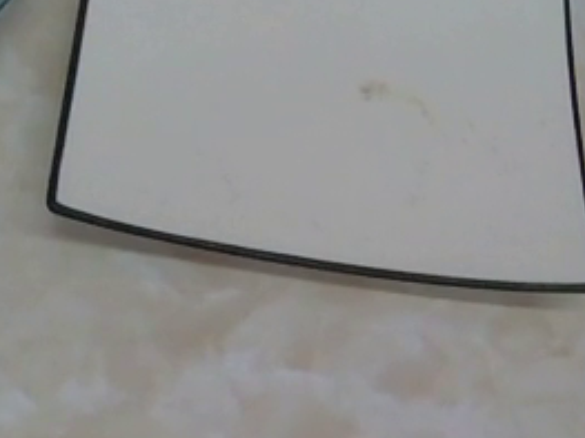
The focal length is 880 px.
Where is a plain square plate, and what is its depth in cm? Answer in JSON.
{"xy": [323, 63], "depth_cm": 38.1}
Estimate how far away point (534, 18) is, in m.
0.417
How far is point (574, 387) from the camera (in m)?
0.347
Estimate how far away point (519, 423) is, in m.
0.337
